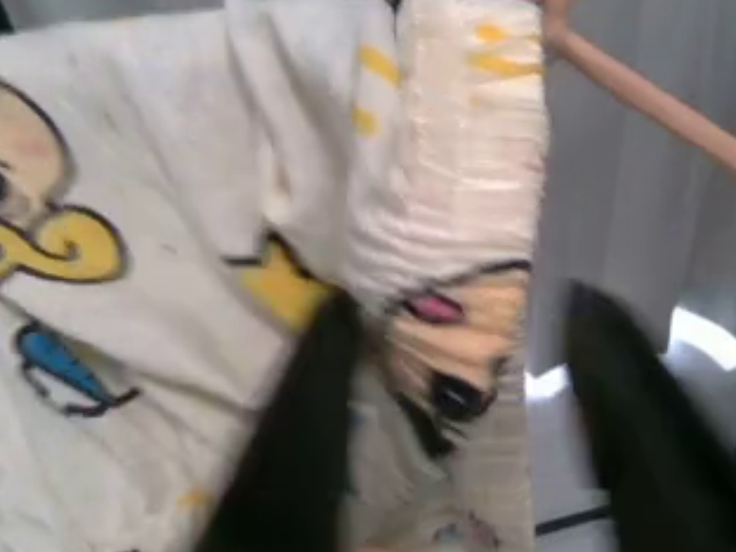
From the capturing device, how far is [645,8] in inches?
39.92

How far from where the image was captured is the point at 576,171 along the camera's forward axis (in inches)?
47.33

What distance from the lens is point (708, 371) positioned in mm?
1410

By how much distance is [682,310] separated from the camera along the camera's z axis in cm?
148.1

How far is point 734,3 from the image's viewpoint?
1025 millimetres
